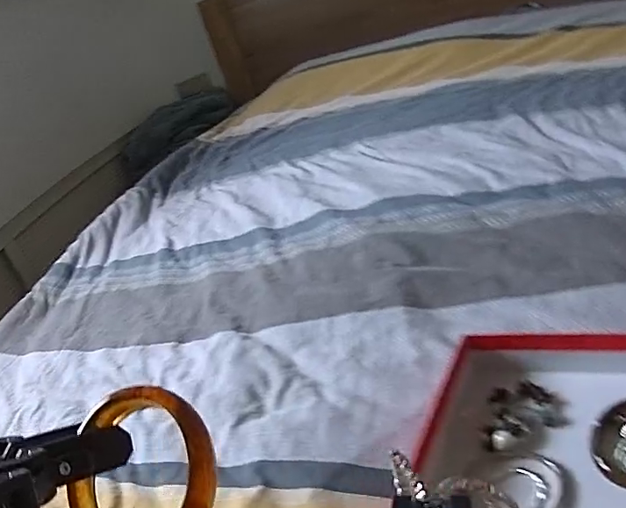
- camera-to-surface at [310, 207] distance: 0.837 meters
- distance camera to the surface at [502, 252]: 0.538 meters
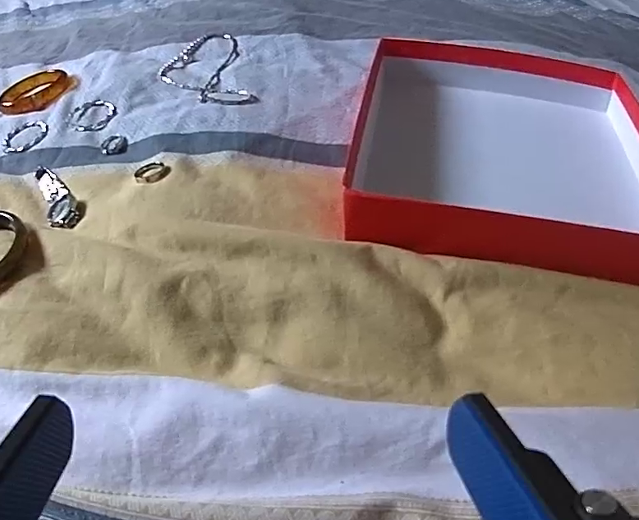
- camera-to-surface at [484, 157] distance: 0.326 meters
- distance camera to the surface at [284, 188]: 0.295 meters
